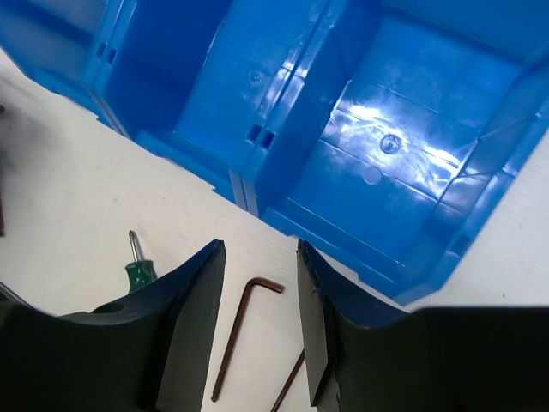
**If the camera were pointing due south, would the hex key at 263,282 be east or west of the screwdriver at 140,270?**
west

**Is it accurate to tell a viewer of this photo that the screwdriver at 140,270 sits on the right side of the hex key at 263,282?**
no

